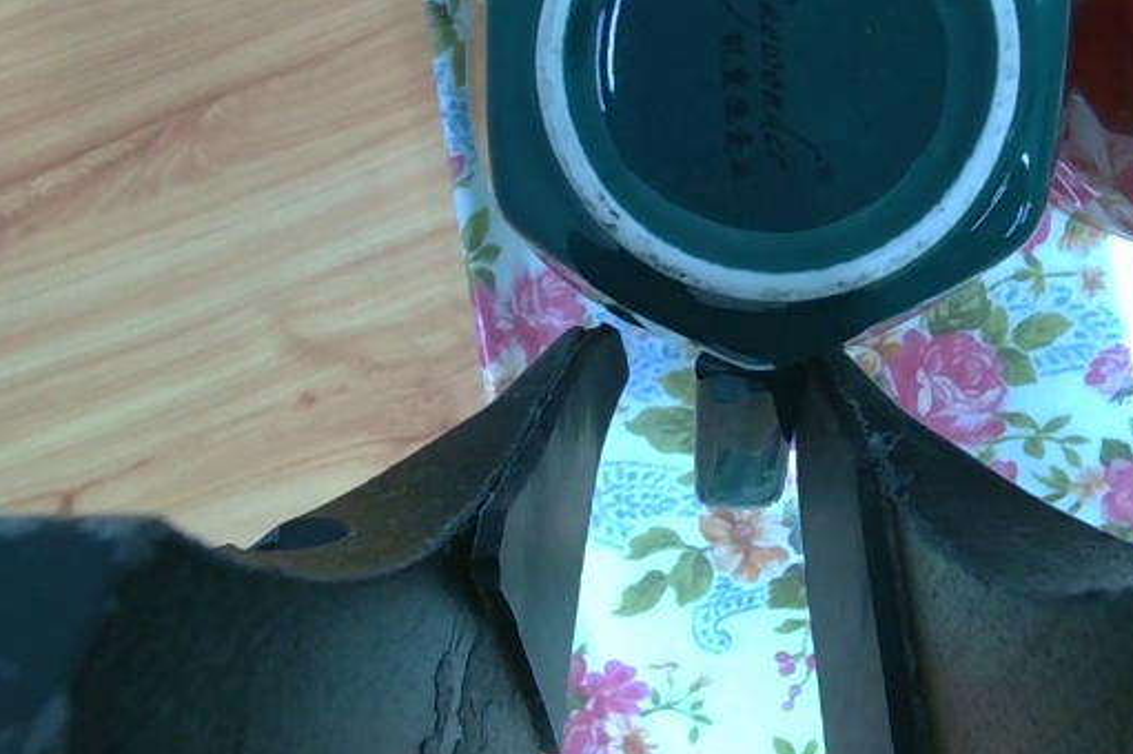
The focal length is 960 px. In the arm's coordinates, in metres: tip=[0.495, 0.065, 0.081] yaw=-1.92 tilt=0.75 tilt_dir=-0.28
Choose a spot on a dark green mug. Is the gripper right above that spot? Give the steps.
Dark green mug: pixel (768, 34)
Going straight down, the gripper lands at: (695, 349)
Gap right in the image ≈ 0.010 m
Gap up in the image ≈ 0.046 m
Image right, in the arm's axes = (cos(yaw), sin(yaw)) = (cos(-1.92), sin(-1.92)) = (-0.342, -0.940)
Image up, in the arm's axes = (-sin(yaw), cos(yaw)) = (0.940, -0.342)
Move = gap right · image right + gap up · image up = 0.010 · (-0.342, -0.940) + 0.046 · (0.940, -0.342) = (0.040, -0.025) m
Target = tip + move = (0.495, 0.065) + (0.040, -0.025) = (0.535, 0.040) m
Distance to move = √(0.040² + (-0.025)²) = 0.047 m
Lined up (within 0.02 m)? 0.047 ≥ 0.02, so no
